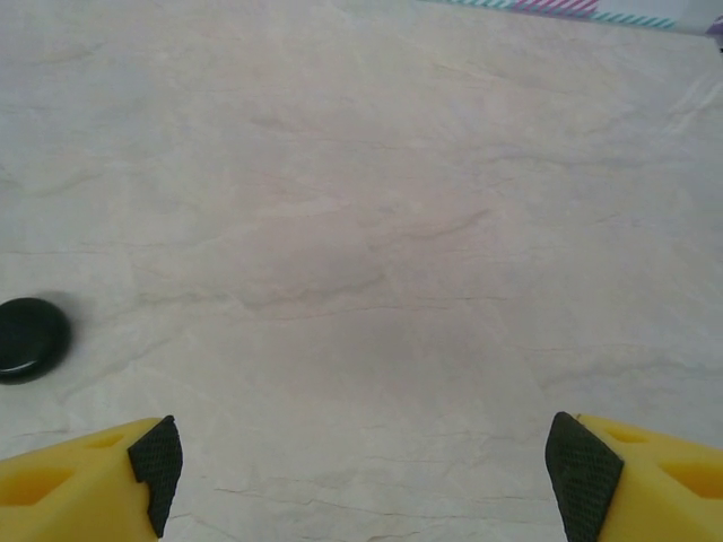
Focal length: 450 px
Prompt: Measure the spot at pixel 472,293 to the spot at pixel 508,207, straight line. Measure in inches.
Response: 3.1

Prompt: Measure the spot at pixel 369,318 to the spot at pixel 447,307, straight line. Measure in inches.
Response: 2.0

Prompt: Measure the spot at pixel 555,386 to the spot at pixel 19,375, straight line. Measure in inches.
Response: 12.0

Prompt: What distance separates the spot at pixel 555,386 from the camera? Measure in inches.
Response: 10.6

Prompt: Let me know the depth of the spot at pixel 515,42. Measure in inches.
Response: 16.4

